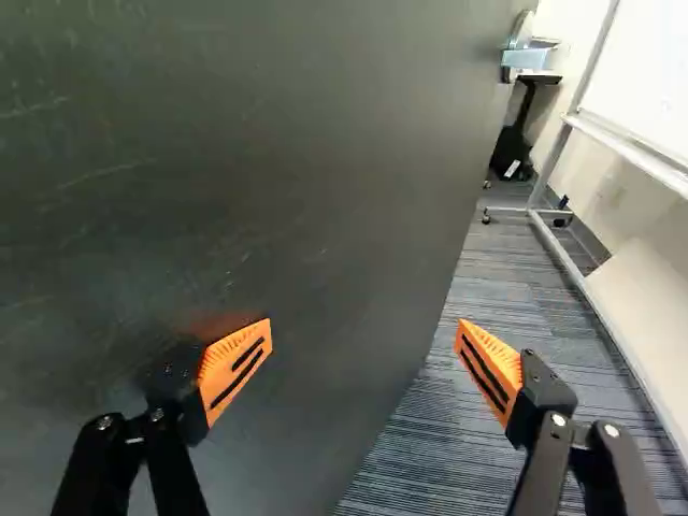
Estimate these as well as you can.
The distance from the camera to point (515,105) is 2.4 meters.
From the lens, point (484,214) is about 1.8 meters away.
The segment joining point (515,105) and point (548,130) has a length of 0.5 meters.
Comparing how far point (593,210) and point (528,134) are from the camera, the farther is point (528,134).
